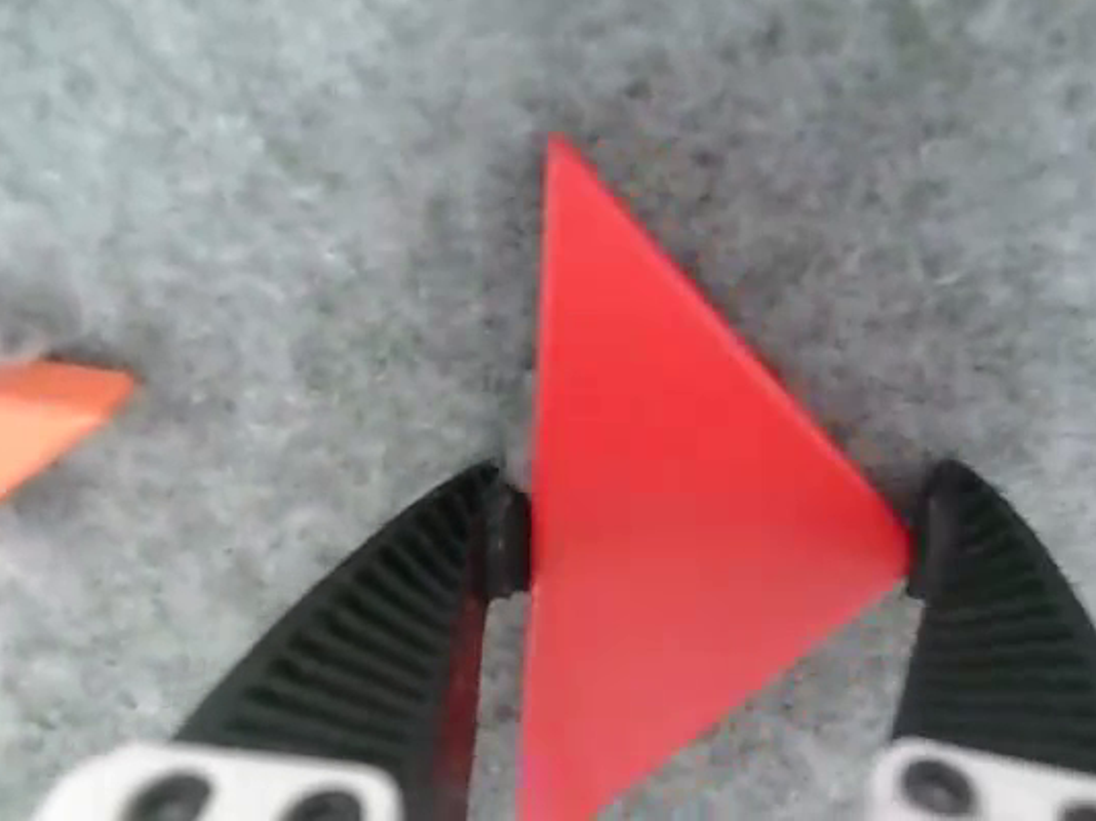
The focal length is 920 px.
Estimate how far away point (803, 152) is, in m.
0.103
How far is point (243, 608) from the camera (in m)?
0.125
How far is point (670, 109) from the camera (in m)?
0.101
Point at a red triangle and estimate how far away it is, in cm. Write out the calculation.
Position in the image: (709, 534)
Edges: (532, 478), (872, 492)
Apparent size = √((872 - 532)² + (492 - 478)²) = 340 px
Actual size ≈ 4.0 cm
Distance = focal length × actual size / apparent size = 920 × 4.0 / 340 = 10.8 cm
